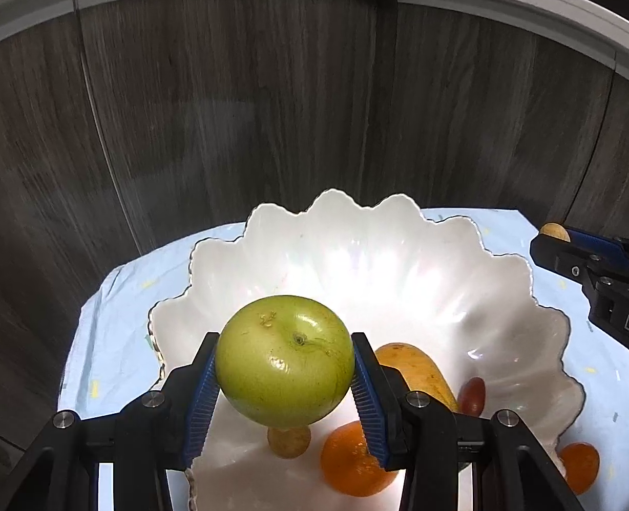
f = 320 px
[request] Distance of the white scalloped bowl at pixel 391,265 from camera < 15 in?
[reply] Yes.
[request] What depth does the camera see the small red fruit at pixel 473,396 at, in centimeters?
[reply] 18.4 cm.
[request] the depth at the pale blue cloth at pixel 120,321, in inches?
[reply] 9.0 in.
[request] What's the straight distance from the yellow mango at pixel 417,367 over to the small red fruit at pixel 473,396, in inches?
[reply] 2.2 in.
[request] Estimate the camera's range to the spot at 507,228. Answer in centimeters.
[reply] 35.9 cm.
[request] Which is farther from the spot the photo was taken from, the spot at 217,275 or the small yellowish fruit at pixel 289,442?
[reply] The spot at 217,275.
